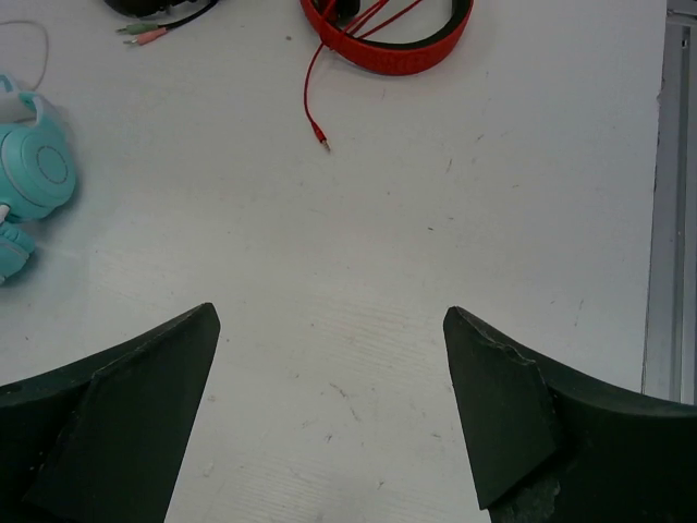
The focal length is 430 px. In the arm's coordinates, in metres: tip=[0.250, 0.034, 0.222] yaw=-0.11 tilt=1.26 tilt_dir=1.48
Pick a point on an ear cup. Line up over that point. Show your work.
Ear cup: at (15, 242)
Spot straight below the gripper: (352, 382)
Gap right in the picture ≈ -0.278 m
Gap up in the picture ≈ 0.106 m
Picture right, in the arm's axes = (cos(yaw), sin(yaw)) = (cos(-0.11), sin(-0.11)) = (0.994, -0.110)
Picture up, in the arm's axes = (-sin(yaw), cos(yaw)) = (0.110, 0.994)
Move = gap right * picture right + gap up * picture up = -0.278 * (0.994, -0.110) + 0.106 * (0.110, 0.994) = (-0.265, 0.136) m
Goal = tip + move = (0.250, 0.034) + (-0.265, 0.136) = (-0.015, 0.170) m
Distance to move = sqrt((-0.265)^2 + 0.136^2) = 0.298 m
Lined up before the move (within 0.02 m)? 0.298 >= 0.02, so no
